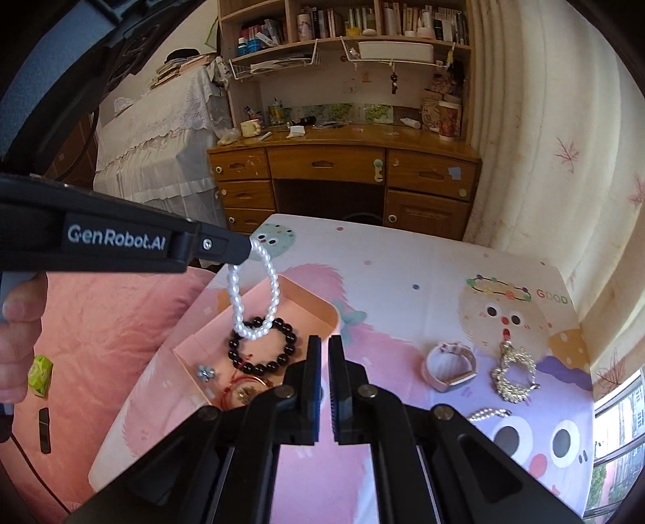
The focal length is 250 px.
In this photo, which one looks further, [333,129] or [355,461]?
[333,129]

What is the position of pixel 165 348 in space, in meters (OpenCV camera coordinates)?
(-0.238, 0.107, 0.307)

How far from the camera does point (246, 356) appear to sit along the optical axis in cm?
29.2

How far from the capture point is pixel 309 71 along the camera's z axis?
1.028 metres

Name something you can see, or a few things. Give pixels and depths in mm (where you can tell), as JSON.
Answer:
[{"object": "white pearl bracelet", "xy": [254, 298]}, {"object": "red-string gold bracelet", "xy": [246, 389]}, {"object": "black bead bracelet", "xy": [262, 343]}, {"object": "pink tray", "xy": [311, 304], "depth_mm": 320}, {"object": "small flower charm", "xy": [204, 373], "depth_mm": 263}, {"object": "pink watch", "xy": [450, 365], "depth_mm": 259}]

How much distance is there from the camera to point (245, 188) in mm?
1088

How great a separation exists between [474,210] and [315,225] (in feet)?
1.991

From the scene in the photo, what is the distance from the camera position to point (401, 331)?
303 millimetres

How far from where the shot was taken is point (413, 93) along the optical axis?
945mm

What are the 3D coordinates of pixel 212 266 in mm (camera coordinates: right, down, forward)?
(-671, -68, 1389)

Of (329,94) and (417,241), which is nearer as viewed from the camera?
(417,241)

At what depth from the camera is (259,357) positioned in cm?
29.2

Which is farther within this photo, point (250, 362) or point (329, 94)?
point (329, 94)

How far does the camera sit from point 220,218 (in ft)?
4.313

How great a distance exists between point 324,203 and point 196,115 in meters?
0.849

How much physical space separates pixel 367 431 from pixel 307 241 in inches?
16.38

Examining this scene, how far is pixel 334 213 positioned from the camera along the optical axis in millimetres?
1055

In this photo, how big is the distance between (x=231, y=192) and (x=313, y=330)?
3.457ft
